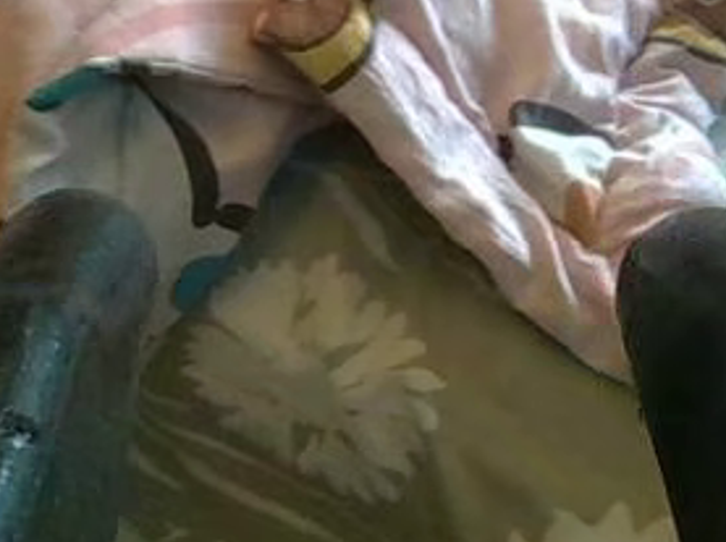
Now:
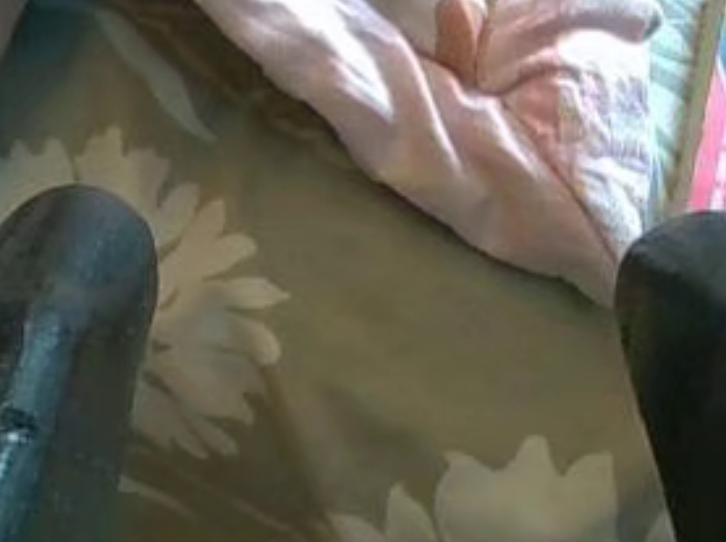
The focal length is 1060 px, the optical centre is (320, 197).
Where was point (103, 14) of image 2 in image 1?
[328, 176]
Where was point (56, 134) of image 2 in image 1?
[289, 257]
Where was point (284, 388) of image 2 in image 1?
[437, 450]
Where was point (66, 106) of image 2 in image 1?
[299, 238]
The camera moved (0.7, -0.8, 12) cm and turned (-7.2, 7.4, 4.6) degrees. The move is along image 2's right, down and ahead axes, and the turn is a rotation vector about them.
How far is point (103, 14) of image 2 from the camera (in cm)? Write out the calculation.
Match in image 1: (328, 176)
Lens distortion: small
With the camera's turn undone = (328, 176) rotated by (7.2, -7.4, -4.6) degrees = (183, 46)
Disparity in x = 183 − 103 = 80 px
Pixels from centre = 183 − 320 = -137 px
Depth = (focal length × move right − pixels from centre × move ahead) / disparity = (1060 × 0.7 − (-137) × 12) / 80 = (742 − (-1644)) / 80 = 2386 / 80 = 29.8 cm
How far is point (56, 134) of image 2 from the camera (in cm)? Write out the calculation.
Match in image 1: (289, 257)
Lens distortion: small
With the camera's turn undone = (289, 257) rotated by (7.2, -7.4, -4.6) degrees = (150, 131)
Disparity in x = 150 − 56 = 94 px
Pixels from centre = 150 − 320 = -170 px
Depth = (focal length × move right − pixels from centre × move ahead) / disparity = (1060 × 0.7 − (-170) × 12) / 94 = (742 − (-2040)) / 94 = 2782 / 94 = 29.6 cm
